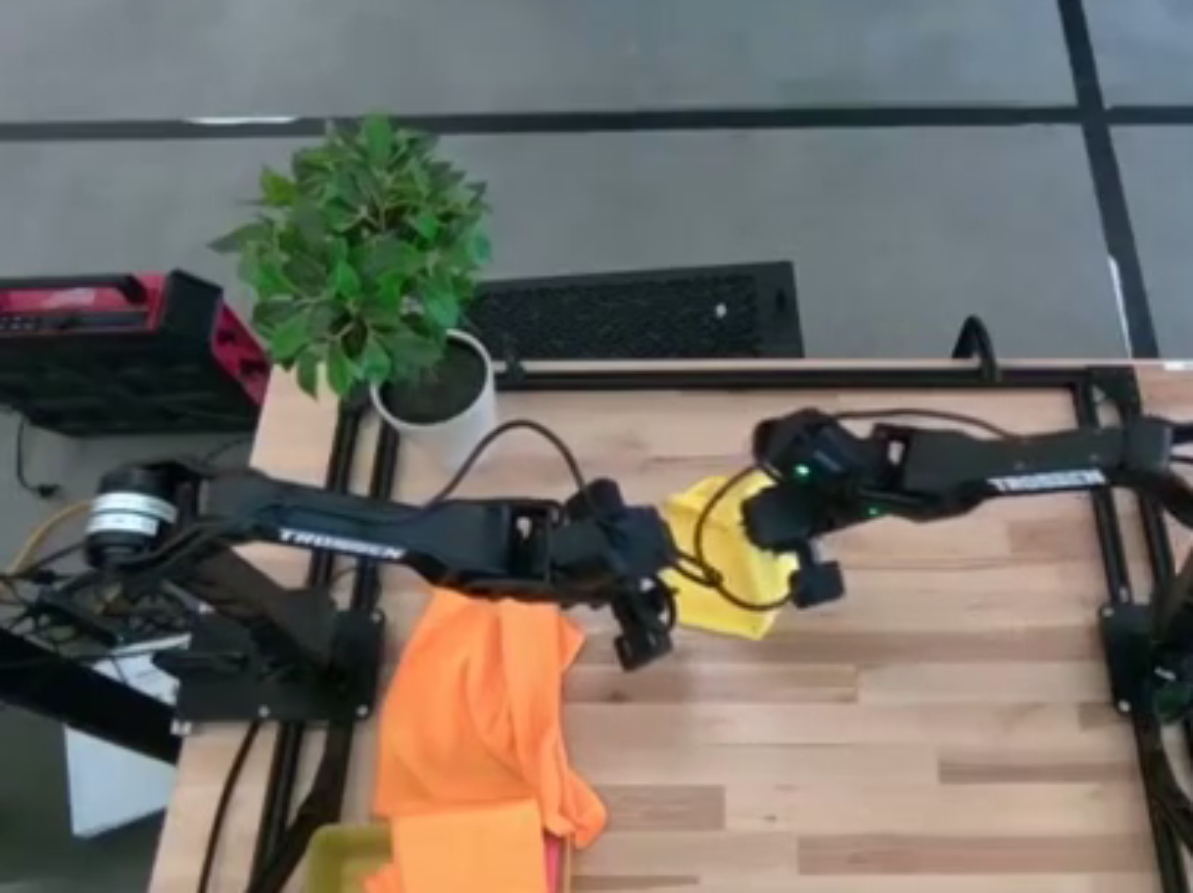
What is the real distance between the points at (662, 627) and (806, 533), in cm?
16.6
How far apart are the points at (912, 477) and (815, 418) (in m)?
0.100
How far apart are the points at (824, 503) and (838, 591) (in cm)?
10.8
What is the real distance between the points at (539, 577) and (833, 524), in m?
0.291
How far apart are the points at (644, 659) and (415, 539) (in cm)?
24.4
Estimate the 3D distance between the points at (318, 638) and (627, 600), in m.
0.298
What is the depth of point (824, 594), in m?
0.935
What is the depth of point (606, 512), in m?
0.768
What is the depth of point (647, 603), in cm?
88.4
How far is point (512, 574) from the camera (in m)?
0.766
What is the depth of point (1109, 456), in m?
0.707
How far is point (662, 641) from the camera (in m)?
0.862
